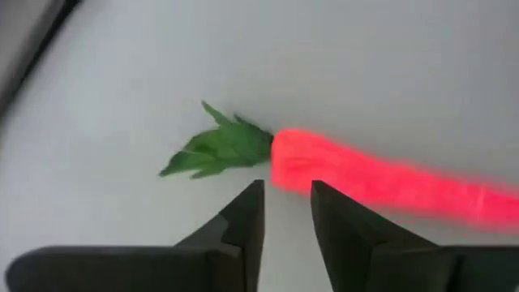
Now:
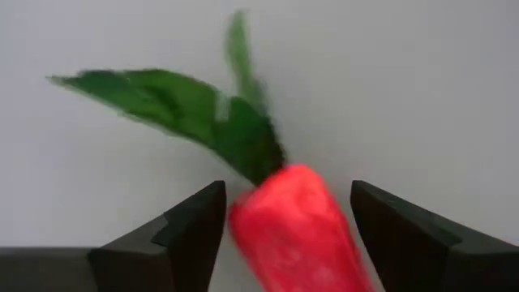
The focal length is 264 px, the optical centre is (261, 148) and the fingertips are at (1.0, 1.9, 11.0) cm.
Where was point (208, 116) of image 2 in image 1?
[225, 143]
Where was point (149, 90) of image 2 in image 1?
[197, 149]
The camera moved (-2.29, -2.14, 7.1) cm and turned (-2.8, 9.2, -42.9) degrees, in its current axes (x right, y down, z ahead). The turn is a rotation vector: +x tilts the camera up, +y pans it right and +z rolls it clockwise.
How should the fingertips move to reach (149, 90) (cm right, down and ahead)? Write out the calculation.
Same point in image 1: (197, 149)
Lens distortion: too large to triangulate
Depth ≈ 10.8 cm
Right of the camera = (x - centre x) × depth / focal length = (149 - 261) × 10.8 / 264 = -4.6 cm
Down from the camera = (y - centre y) × depth / focal length = (90 - 148) × 10.8 / 264 = -2.4 cm
From the fingertips = (right, down, depth) - fingertips = (-4.6, -2.4, 10.8) - (1.0, 1.9, 11.0) = (-5.6, -4.3, -0.2) cm
Would the fingertips close on that exact spot? no
